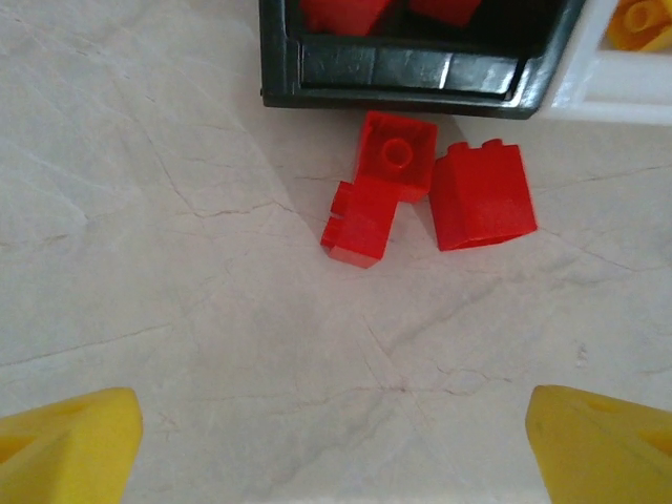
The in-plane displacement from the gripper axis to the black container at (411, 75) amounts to 3.3 cm to the right and 6.4 cm up.
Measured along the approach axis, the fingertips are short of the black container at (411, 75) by 11.4 cm.
